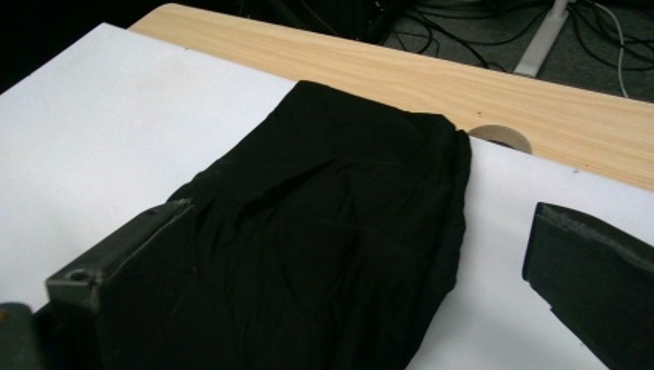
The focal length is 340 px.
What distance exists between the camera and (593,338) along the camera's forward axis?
7.0 centimetres

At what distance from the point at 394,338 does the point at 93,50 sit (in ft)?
1.70

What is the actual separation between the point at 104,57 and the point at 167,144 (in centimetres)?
22.8

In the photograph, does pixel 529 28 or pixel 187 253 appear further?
pixel 529 28

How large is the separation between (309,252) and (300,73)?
22.7cm

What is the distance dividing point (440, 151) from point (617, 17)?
1.50 meters

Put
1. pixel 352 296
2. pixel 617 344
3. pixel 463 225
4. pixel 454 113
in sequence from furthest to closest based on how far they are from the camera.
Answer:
pixel 454 113
pixel 463 225
pixel 352 296
pixel 617 344

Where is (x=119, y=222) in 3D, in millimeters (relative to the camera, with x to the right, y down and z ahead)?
(-161, 29, 259)

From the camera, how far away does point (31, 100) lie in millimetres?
407

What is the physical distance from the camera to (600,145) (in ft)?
0.77

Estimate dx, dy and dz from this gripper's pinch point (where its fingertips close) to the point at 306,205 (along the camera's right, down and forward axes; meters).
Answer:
(-0.022, 0.007, 0.099)

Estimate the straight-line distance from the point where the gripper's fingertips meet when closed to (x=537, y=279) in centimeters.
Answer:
5.5

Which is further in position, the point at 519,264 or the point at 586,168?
the point at 586,168

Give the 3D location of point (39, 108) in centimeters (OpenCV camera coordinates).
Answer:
(-33.8, -9.0, 39.2)

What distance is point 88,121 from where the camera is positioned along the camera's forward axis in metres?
0.35

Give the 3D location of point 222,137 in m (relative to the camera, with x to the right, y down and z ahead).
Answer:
(-0.090, -0.041, 0.291)

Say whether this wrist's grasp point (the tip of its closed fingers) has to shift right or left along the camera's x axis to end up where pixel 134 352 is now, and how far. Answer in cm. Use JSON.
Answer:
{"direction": "left", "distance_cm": 4.1}

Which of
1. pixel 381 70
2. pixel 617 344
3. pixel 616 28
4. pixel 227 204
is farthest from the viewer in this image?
pixel 616 28

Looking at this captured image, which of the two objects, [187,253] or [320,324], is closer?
[187,253]

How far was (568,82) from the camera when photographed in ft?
3.58

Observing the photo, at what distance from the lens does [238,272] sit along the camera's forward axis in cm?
20.0

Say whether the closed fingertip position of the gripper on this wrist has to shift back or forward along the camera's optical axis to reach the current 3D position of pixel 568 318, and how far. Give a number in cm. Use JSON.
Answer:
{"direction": "back", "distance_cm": 3.7}

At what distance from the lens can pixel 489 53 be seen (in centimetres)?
125.3

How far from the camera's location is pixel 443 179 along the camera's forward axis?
0.647 feet

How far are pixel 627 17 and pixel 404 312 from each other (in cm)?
159.4

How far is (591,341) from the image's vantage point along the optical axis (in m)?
0.07

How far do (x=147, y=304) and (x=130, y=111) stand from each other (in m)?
0.35
